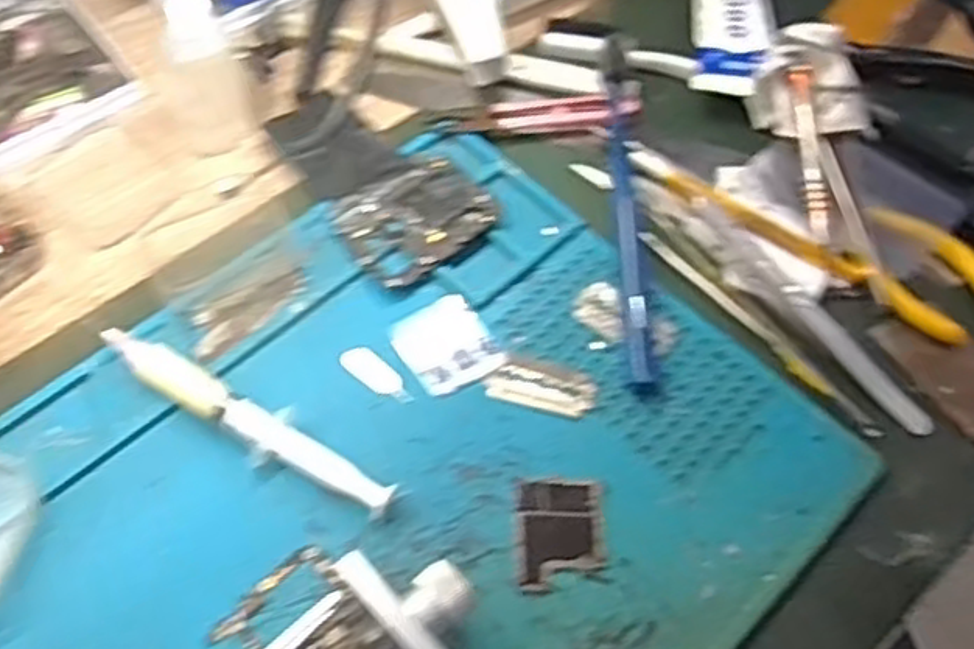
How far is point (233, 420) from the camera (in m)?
0.37
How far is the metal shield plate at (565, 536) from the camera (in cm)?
35.9
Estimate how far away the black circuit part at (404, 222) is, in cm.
43.9
